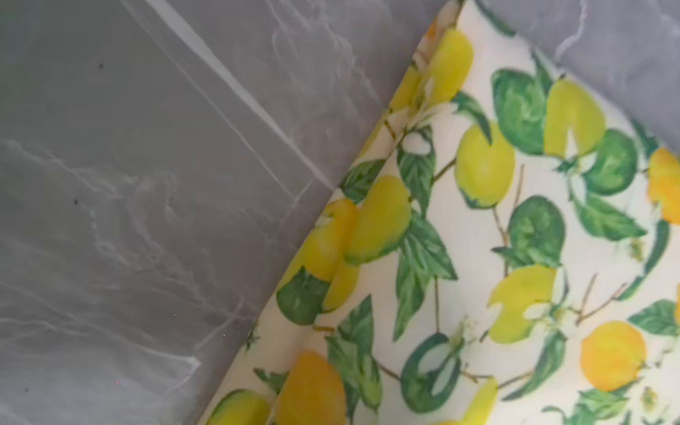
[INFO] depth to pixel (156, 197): 15 cm
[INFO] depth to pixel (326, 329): 12 cm
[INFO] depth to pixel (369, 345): 12 cm
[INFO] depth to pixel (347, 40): 15 cm
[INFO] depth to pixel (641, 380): 14 cm
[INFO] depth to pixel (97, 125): 15 cm
